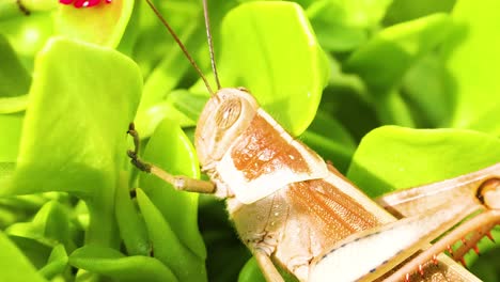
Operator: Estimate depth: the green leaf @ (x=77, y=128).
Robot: 0.114 m.
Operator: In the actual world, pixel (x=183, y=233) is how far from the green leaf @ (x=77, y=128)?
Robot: 0.020 m.
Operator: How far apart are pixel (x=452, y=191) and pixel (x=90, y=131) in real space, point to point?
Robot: 0.046 m.
